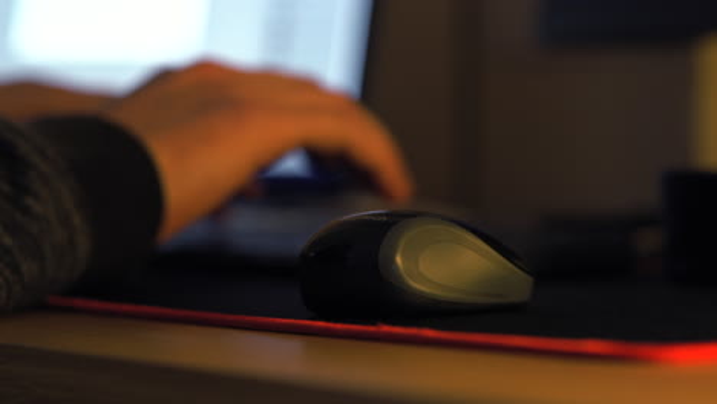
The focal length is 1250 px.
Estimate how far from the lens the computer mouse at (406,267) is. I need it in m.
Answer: 0.467 m
